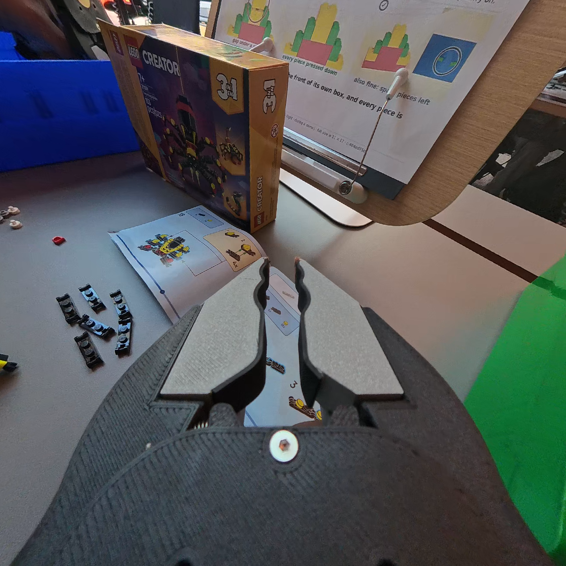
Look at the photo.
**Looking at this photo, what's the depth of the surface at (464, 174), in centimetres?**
17.8 centimetres

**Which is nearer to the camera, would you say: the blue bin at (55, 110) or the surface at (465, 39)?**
the surface at (465, 39)

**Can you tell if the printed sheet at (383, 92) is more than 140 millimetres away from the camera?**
yep

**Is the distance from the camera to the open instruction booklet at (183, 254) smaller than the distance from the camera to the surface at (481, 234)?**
yep

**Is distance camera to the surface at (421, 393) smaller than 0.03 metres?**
nope

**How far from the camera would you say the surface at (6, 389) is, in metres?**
0.149 metres

